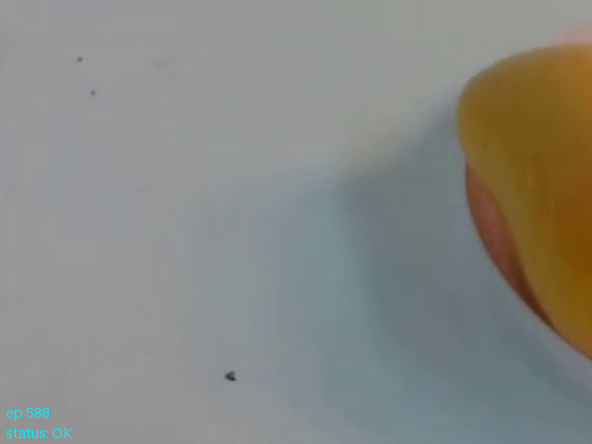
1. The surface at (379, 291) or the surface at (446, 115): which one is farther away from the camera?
The surface at (446, 115).
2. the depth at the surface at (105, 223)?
32.8cm.
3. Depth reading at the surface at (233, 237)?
32.1cm.
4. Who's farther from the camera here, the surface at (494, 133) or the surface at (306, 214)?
The surface at (306, 214).
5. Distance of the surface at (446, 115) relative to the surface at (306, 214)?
5.9cm.
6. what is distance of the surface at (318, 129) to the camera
35.4cm.
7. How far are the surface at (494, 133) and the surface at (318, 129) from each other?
8.7cm.
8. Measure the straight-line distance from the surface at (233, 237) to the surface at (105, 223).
3.6cm.
